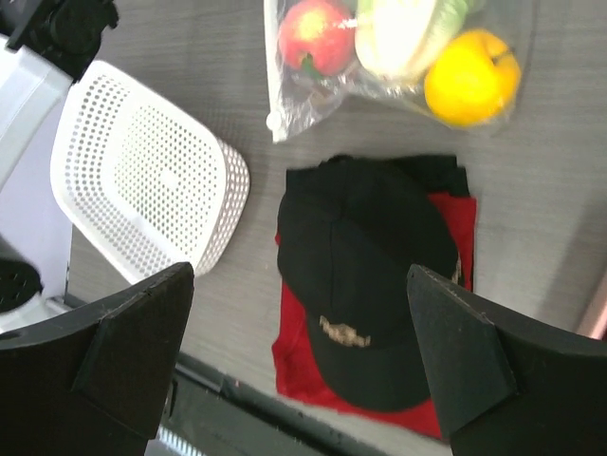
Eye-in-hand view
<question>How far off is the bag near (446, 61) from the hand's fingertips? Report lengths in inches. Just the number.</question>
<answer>10.7</answer>
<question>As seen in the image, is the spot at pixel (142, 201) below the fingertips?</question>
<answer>no</answer>
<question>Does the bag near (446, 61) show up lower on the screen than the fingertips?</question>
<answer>no</answer>
